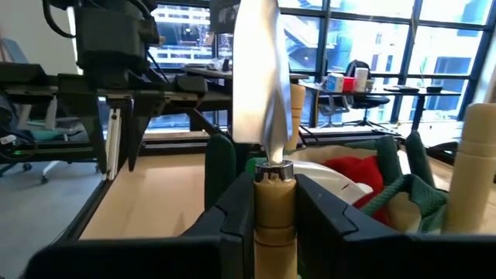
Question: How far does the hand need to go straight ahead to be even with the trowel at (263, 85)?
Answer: Roughly 0.006 metres

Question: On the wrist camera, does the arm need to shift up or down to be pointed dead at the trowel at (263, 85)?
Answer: Up

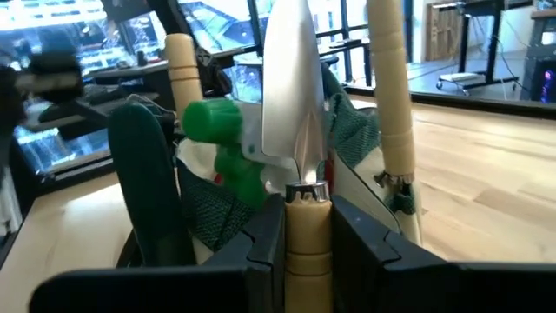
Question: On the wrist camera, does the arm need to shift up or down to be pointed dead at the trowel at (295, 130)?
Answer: Up

